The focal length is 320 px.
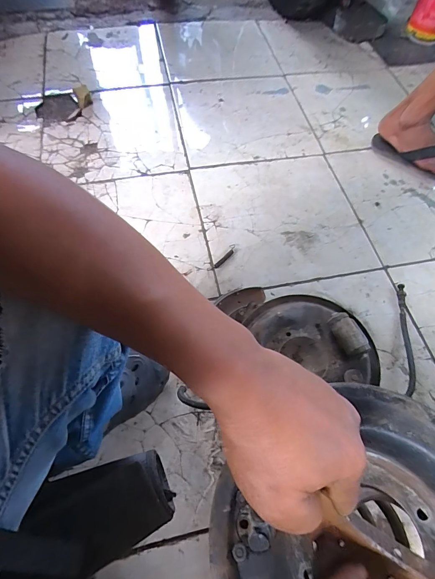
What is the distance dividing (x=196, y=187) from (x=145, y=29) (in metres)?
0.59

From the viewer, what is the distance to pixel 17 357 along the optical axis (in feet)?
0.77

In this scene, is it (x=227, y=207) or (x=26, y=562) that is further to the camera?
(x=227, y=207)

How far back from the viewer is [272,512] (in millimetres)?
164

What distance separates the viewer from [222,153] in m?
0.90

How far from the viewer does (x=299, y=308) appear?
26.00 inches

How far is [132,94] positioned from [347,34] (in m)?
0.81

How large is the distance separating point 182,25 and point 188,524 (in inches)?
55.84

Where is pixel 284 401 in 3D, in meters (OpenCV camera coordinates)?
(0.037, 0.062, 0.177)

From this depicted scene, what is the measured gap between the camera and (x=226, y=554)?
290 mm

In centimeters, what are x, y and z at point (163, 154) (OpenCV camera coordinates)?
(-16.0, -40.2, 95.6)

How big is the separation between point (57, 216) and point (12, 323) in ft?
0.34

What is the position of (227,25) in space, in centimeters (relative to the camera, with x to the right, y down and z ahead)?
(3.5, -95.2, 115.9)

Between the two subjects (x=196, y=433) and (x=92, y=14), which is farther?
(x=92, y=14)

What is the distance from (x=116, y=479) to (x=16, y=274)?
311 mm

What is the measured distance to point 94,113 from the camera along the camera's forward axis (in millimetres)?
957

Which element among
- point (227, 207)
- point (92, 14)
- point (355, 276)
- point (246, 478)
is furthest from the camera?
point (92, 14)

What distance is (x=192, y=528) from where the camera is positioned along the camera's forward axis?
0.52 metres

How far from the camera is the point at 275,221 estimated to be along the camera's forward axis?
807 mm

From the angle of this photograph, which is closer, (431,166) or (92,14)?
(431,166)

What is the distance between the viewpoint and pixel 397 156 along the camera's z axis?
900 millimetres

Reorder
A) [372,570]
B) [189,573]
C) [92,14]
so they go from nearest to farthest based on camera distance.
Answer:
[372,570], [189,573], [92,14]

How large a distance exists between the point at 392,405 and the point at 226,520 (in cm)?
19.7
